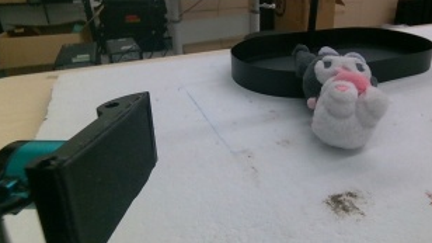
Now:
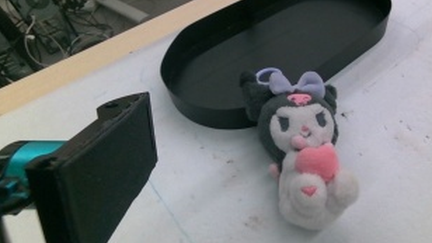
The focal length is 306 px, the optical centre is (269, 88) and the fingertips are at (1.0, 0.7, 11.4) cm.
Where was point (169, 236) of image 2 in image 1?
[207, 138]
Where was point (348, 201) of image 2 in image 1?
[377, 108]
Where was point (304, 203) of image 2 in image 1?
[336, 95]
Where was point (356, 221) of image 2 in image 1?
[384, 158]
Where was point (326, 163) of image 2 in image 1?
[359, 79]
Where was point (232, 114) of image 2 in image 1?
[282, 77]
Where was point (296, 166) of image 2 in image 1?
[332, 80]
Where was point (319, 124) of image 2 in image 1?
[357, 69]
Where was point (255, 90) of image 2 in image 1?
[306, 55]
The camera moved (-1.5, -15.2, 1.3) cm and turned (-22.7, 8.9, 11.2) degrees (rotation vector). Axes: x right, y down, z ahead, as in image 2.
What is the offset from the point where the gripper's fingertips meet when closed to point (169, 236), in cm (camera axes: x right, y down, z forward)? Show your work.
Same point in image 1: (207, 138)
Lens distortion: small
Corrected for the turn = (207, 138) rotated by (22.7, -8.9, -11.2) degrees = (154, 32)
Shift in y = 32 - 236 = -204 px
Pixels from centre = 32 - 88 = -56 px
Depth = (focal length * move down - pixels from centre * move ahead) / shift = (306 * (-15.2) - (-56) * 1.3) / (-204) = (-4651.2 - (-72.8)) / (-204) = -4578.4 / (-204) = 22.4 cm
Right of the camera: about -7.5 cm
Down from the camera: about 11.0 cm
From the fingertips = (right, down, depth) - fingertips = (-7.5, 11.0, 22.4) - (1.0, 0.7, 11.4) = (-8.5, 10.3, 11.0) cm
Is that point where the fingertips would close? no
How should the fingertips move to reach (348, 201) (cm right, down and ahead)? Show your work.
Same point in image 1: (377, 108)
Lens distortion: small
Corrected for the turn = (377, 108) rotated by (22.7, -8.9, -11.2) degrees = (321, -33)
Shift in y = -33 - 201 = -234 px
Pixels from centre = -33 - 88 = -121 px
Depth = (focal length * move down - pixels from centre * move ahead) / shift = (306 * (-15.2) - (-121) * 1.3) / (-234) = (-4651.2 - (-157.3)) / (-234) = -4493.9 / (-234) = 19.2 cm
Right of the camera = (x - centre x) * depth / focal length = (348 - 269) * 19.2 / 306 = 5.0 cm
Down from the camera = (y - centre y) * depth / focal length = (201 - 88) * 19.2 / 306 = 7.1 cm
From the fingertips = (right, down, depth) - fingertips = (5.0, 7.1, 19.2) - (1.0, 0.7, 11.4) = (4.0, 6.4, 7.8) cm
Is that point where the fingertips would close? no
